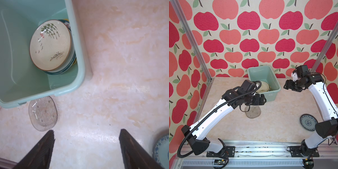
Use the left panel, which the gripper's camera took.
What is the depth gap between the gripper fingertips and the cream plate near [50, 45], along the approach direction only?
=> Estimated 12.9 in.
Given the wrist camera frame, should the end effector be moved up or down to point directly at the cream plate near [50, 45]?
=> Shift up.
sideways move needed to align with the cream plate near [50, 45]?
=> My estimate is 5.3 in to the left.
